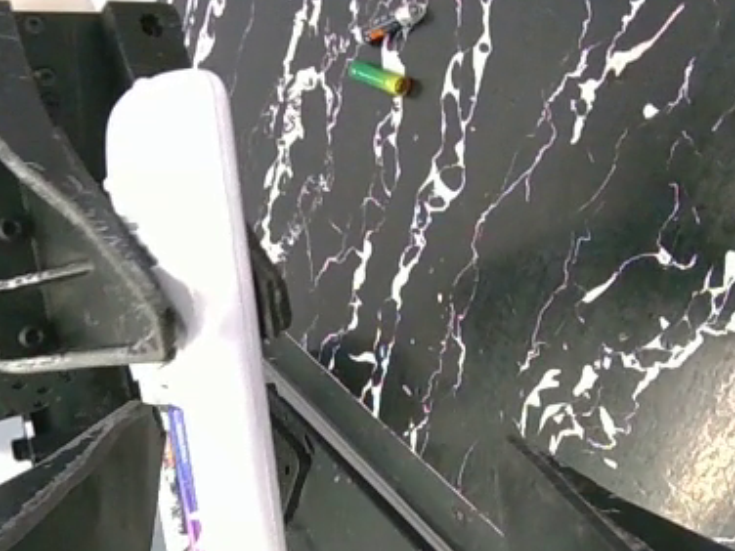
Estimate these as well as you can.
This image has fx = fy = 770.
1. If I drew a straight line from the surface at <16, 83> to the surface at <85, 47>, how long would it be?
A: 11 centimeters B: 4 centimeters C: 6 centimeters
B
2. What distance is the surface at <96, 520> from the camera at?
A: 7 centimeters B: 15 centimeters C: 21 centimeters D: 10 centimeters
D
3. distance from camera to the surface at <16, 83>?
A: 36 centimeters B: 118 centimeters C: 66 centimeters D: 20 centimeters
D
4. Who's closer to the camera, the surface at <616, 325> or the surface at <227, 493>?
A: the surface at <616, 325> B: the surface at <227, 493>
B
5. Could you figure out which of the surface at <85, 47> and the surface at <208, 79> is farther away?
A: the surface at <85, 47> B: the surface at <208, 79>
A
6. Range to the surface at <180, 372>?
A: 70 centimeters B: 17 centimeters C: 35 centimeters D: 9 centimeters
B
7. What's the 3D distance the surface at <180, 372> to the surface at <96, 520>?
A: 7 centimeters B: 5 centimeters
A
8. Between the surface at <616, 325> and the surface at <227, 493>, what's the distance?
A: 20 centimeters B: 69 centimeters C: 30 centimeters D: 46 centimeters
A
